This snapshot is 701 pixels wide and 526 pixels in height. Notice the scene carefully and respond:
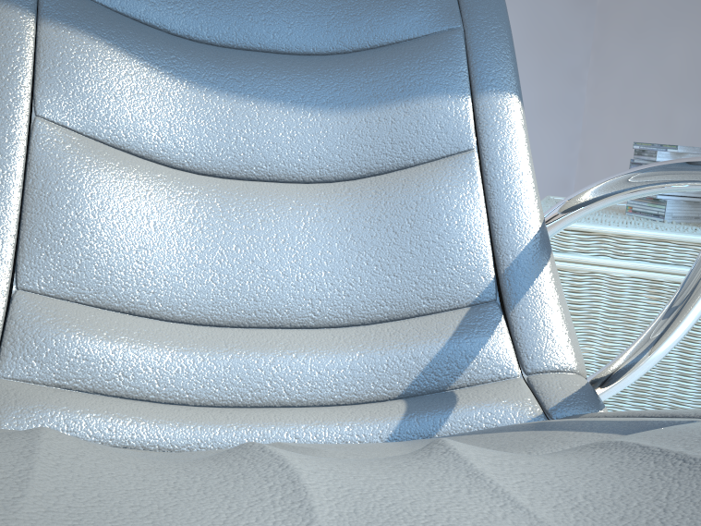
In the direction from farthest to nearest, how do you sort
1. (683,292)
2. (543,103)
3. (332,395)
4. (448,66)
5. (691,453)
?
1. (543,103)
2. (448,66)
3. (332,395)
4. (683,292)
5. (691,453)

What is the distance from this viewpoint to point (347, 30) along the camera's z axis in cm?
111

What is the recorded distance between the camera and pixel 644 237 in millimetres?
1621

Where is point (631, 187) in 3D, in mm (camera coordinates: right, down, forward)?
(300, -81, 865)

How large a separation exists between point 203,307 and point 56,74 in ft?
1.03

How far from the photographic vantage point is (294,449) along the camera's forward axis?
0.63 metres

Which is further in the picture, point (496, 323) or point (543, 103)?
point (543, 103)

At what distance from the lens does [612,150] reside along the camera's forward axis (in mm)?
3652

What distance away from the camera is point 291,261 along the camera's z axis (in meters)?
0.93

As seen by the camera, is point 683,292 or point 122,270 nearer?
point 683,292

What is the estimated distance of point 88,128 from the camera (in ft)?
3.05

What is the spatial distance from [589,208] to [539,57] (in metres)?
3.07

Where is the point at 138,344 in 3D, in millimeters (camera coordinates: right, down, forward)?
(-212, 82, 829)

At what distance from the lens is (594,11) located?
385 centimetres

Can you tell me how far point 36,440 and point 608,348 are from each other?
57.5 inches

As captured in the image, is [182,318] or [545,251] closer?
[182,318]

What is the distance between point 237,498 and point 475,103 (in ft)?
2.56

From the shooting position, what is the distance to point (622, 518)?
14.3 inches

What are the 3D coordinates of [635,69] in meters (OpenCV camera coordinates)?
(1.23, -0.83, 3.50)

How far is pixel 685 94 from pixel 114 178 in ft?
9.13

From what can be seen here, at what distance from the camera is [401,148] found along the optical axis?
1021 mm

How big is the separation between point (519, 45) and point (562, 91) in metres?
0.30

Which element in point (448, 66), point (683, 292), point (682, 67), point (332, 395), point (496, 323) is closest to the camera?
point (683, 292)
